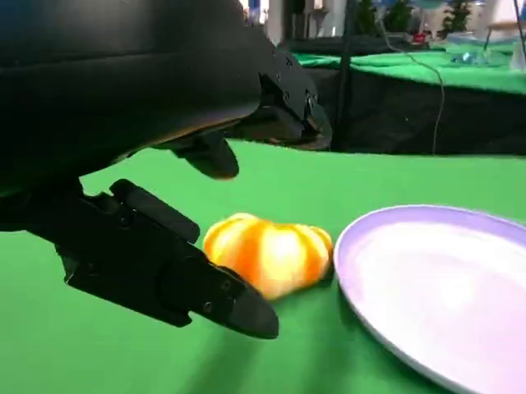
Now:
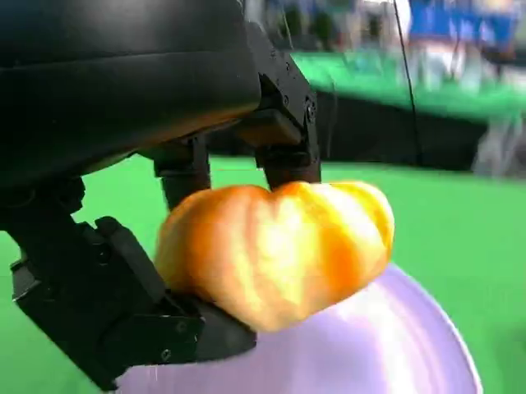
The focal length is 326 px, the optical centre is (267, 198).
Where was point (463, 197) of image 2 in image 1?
out of view
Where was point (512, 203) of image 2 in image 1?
out of view
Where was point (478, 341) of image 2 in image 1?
out of view
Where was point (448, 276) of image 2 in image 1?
out of view
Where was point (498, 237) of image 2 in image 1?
out of view
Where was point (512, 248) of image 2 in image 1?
out of view
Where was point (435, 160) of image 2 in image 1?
out of view
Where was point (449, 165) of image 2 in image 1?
out of view
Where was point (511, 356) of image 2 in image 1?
out of view
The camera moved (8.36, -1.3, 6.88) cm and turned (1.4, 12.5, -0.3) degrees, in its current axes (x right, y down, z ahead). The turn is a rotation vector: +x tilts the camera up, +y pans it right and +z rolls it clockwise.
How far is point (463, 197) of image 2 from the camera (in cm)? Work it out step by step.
In image 1: out of view, so can't triangulate
Depth ~ 43.8 cm
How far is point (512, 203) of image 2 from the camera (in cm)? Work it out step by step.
In image 1: out of view, so can't triangulate
Depth ~ 43.0 cm
